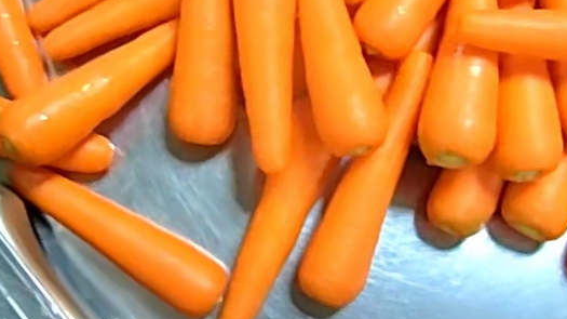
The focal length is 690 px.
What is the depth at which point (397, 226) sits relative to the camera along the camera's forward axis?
0.523 m

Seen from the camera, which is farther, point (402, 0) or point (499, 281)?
point (499, 281)

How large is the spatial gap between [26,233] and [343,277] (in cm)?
21.3

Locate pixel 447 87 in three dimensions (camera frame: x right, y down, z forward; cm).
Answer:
(10.8, -4.8, 45.3)

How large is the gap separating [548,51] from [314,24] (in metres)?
0.152

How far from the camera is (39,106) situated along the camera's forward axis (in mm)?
449

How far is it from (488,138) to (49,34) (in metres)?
0.321

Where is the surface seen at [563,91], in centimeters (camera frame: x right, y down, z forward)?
(18.8, -4.6, 46.3)

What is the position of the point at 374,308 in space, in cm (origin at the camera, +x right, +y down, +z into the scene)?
(6.7, 10.9, 50.9)

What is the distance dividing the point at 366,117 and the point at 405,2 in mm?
87

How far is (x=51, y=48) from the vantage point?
511 mm

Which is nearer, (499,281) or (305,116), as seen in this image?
(305,116)

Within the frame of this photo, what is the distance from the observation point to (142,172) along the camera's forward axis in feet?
1.699

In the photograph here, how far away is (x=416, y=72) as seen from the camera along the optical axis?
1.563 ft

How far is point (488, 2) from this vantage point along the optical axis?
0.478 meters

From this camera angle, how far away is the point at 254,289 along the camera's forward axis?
1.613 feet

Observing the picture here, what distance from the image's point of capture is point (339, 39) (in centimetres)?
45.1

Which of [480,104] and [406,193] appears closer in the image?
[480,104]

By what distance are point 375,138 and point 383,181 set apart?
0.041 metres

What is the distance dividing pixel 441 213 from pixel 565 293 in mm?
124

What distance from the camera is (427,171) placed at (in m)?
0.524
